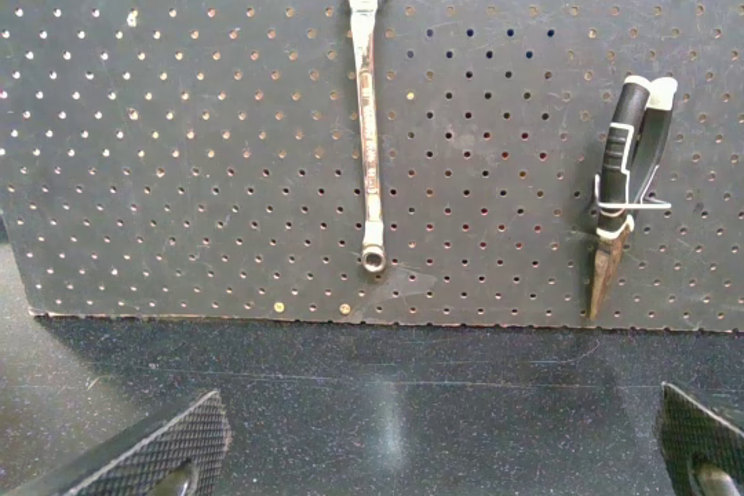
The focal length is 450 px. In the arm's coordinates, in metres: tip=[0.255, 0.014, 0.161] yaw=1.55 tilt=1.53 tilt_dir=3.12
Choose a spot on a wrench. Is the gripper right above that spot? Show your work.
Wrench: pixel (365, 139)
Spot straight below the gripper: below the picture
Offset right in the picture ≈ -0.058 m
Offset up in the picture ≈ 0.231 m
Picture right, in the arm's axes = (cos(yaw), sin(yaw)) = (cos(1.55), sin(1.55)) = (0.021, 1.000)
Picture up, in the arm's axes = (-sin(yaw), cos(yaw)) = (-1.000, 0.021)
Move = offset right × picture right + offset up × picture up = -0.058 × (0.021, 1.000) + 0.231 × (-1.000, 0.021) = (-0.232, -0.053) m
Target = tip + move = (0.255, 0.014) + (-0.232, -0.053) = (0.023, -0.039) m
Distance to move = √((-0.232)² + (-0.053)²) = 0.238 m
Lined up (within 0.02 m)? 0.238 ≥ 0.02, so no
